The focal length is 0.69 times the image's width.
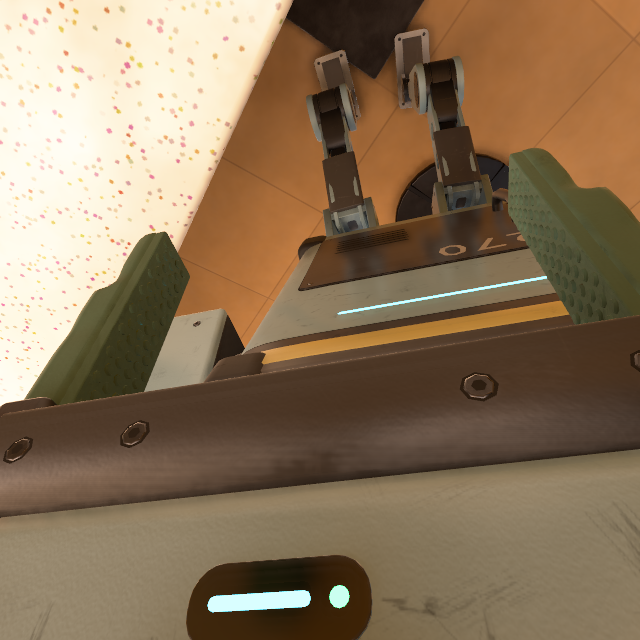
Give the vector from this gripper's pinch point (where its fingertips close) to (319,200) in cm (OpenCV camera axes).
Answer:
(-0.6, -38.5, 142.4)

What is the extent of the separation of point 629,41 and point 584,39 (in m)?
0.12

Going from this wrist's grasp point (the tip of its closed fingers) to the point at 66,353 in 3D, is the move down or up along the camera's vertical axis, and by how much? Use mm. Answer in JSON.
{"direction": "down", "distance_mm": 41}

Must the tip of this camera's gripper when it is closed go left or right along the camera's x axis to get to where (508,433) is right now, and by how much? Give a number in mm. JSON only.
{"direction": "right", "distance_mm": 18}

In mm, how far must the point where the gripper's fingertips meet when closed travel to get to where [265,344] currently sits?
184

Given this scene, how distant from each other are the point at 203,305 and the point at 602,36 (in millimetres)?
1603

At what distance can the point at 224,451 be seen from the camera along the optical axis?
0.06m

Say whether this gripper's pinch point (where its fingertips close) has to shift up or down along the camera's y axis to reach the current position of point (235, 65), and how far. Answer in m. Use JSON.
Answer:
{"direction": "up", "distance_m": 0.243}

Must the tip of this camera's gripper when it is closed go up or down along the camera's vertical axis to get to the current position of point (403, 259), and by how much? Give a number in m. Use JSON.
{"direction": "up", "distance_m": 0.027}

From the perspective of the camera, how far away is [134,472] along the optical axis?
63mm

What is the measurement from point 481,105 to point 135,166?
3.811ft

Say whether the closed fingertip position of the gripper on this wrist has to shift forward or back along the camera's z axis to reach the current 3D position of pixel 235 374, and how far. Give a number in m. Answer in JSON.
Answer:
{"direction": "forward", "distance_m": 0.126}

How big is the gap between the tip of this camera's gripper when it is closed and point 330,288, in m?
0.26

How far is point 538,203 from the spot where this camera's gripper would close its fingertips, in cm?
6.2

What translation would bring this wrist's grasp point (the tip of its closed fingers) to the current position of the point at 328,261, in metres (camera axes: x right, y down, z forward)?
(0.005, -0.033, 0.360)

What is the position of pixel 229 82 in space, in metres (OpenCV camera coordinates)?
(-0.100, -0.263, 0.498)

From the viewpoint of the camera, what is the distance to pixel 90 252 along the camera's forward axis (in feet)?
2.14

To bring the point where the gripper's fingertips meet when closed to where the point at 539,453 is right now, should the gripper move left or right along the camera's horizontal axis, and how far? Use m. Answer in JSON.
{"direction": "right", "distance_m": 0.020}

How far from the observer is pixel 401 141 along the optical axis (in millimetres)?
1433

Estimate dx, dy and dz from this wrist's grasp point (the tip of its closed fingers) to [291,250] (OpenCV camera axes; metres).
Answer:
(-0.113, -0.232, 1.563)
